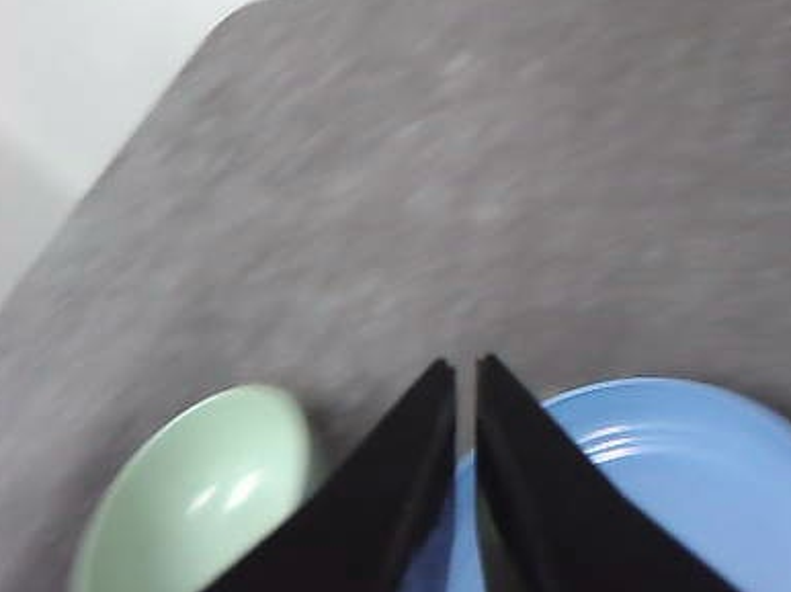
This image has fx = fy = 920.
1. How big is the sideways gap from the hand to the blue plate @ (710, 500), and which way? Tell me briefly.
9.7 centimetres right.
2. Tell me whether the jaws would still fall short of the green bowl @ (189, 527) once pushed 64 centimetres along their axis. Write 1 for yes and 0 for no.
0
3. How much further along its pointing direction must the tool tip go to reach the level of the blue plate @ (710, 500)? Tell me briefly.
Something like 18.9 centimetres.
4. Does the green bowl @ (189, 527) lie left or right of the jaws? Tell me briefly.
Left!
